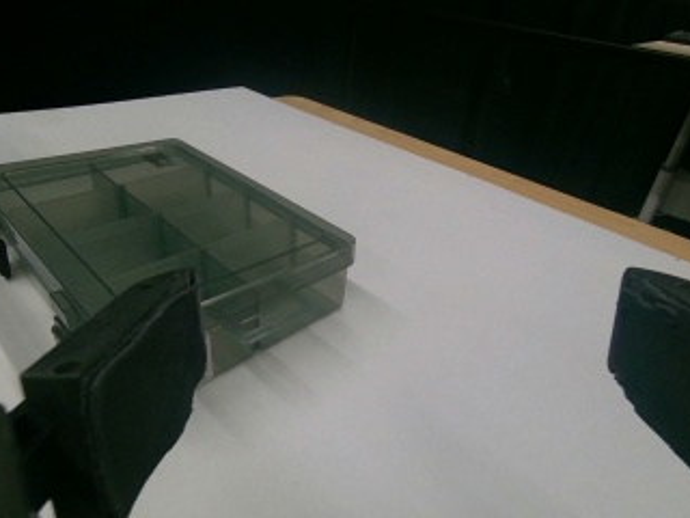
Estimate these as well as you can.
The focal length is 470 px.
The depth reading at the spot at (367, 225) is 37.4 cm.
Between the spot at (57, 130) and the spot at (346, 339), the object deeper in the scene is the spot at (57, 130).
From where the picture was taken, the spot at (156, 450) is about 7.1 cm away.
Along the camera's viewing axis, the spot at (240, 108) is 60.8 cm out.
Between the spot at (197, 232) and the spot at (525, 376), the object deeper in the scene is the spot at (197, 232).
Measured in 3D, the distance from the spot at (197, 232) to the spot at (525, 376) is 21.1 cm.
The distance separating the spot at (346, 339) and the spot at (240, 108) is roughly 44.2 cm.
